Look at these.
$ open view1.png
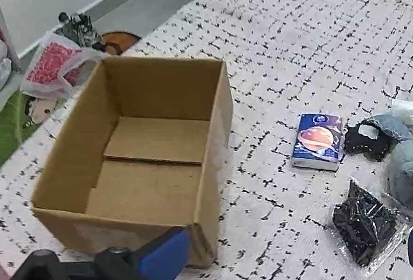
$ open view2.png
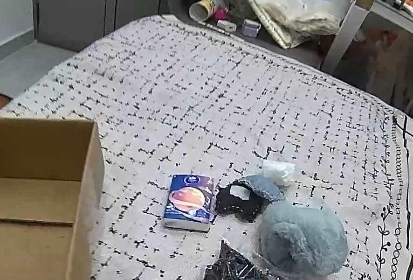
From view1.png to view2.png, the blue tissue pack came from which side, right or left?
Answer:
right
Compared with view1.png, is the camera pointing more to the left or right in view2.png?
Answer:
right
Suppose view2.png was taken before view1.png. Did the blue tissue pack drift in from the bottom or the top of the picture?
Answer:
the bottom
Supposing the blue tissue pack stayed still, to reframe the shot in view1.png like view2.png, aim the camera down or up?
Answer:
up
